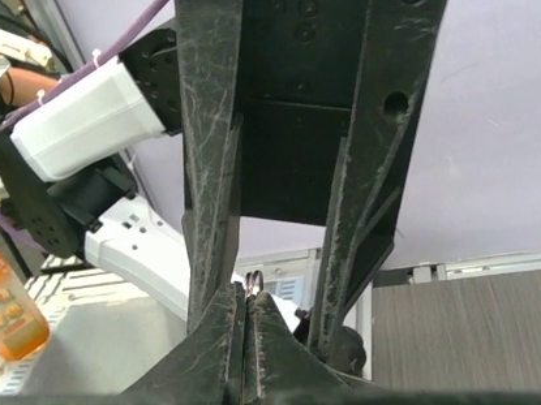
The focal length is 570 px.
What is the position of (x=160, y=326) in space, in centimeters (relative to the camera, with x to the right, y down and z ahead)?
(-14.9, 16.9, 75.6)

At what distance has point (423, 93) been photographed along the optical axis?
0.170m

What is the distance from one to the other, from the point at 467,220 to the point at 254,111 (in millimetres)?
608

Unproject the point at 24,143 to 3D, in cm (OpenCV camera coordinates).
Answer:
(-19.1, -4.5, 43.3)

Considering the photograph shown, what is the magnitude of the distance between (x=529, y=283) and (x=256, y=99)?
1.816 ft

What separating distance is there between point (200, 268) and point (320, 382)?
8.3cm

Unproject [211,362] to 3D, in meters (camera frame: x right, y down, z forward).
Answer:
(-0.010, 0.027, 0.092)

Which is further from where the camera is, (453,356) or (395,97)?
(453,356)

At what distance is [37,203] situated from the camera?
0.466 metres

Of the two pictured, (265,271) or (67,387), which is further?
(265,271)

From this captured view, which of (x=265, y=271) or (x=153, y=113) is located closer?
(x=153, y=113)

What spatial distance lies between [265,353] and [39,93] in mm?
389

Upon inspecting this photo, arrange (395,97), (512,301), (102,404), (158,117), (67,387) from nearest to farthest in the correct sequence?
1. (102,404)
2. (395,97)
3. (158,117)
4. (512,301)
5. (67,387)

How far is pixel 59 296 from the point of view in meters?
0.888

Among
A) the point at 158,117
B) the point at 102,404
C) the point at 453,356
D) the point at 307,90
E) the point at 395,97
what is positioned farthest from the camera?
the point at 453,356

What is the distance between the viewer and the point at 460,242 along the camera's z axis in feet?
2.505

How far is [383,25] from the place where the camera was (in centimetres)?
16.5

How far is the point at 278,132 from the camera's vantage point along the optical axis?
0.660 feet

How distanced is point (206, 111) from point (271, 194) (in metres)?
0.056

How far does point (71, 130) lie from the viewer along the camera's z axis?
40.3cm

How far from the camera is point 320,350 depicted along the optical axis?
0.515 feet

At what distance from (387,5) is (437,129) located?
1.777 feet

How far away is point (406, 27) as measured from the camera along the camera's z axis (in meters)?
0.164
